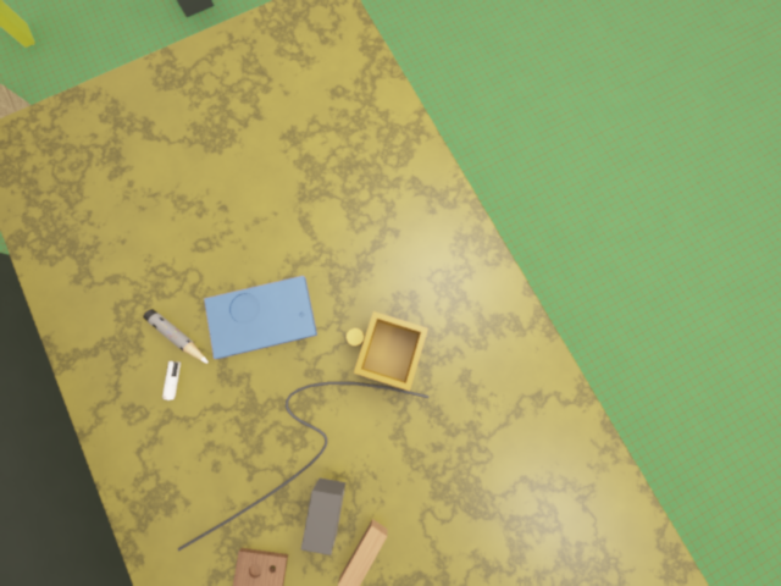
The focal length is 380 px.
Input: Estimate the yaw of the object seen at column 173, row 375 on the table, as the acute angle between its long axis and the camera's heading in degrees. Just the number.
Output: 2
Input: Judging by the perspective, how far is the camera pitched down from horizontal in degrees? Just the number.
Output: 80
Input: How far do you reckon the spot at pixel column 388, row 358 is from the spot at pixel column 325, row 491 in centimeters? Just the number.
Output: 18.3
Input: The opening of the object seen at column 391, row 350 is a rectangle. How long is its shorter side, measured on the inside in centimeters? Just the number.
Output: 6.0
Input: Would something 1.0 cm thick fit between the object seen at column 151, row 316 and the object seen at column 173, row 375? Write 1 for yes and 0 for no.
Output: 1
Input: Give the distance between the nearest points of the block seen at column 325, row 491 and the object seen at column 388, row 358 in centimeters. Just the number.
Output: 14.5
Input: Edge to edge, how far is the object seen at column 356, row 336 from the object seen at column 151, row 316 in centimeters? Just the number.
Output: 19.7
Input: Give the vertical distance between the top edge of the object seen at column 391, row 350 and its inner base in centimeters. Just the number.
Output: 5.7
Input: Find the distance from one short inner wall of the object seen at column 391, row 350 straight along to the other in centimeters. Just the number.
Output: 6.7
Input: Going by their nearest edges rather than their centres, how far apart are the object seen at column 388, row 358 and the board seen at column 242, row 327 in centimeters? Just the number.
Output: 7.1
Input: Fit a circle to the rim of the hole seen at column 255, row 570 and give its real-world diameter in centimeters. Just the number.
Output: 1.7
